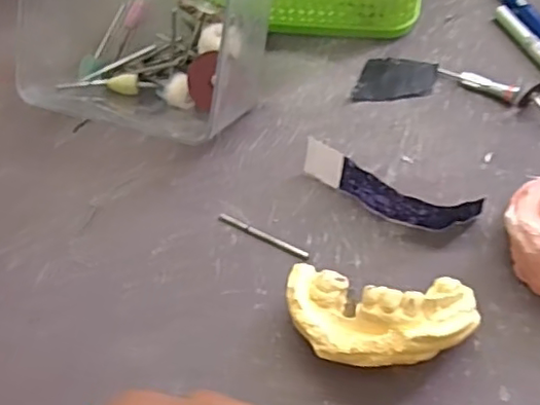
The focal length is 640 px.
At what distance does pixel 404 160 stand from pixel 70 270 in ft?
0.498

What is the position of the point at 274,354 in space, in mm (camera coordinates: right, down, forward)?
(2, 57, 243)

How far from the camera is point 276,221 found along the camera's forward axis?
10.90 inches

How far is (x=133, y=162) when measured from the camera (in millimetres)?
306

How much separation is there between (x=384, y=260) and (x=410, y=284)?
1.5cm

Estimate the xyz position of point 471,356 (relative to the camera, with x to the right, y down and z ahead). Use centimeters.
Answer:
(7.5, 5.7, 23.4)

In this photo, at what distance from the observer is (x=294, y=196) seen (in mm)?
284

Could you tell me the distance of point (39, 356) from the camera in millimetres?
252

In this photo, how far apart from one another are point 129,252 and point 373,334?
0.114 m

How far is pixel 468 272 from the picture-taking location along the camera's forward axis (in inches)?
9.92

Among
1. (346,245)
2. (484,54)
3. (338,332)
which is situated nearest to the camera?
(338,332)

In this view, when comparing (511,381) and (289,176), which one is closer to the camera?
(511,381)

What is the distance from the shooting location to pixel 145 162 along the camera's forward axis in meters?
0.306

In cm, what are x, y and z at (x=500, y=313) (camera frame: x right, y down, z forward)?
(8.9, 4.3, 24.2)

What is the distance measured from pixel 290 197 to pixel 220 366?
80 mm

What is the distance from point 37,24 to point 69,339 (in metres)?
0.137

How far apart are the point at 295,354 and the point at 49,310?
10.0 cm

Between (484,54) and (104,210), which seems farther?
(484,54)

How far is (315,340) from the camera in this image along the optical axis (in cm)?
22.6

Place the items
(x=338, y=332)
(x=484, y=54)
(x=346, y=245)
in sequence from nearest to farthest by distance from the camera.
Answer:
(x=338, y=332) → (x=346, y=245) → (x=484, y=54)

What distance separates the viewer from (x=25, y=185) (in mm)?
304

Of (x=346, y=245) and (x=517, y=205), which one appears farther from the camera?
(x=346, y=245)

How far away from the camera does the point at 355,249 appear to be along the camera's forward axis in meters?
0.264
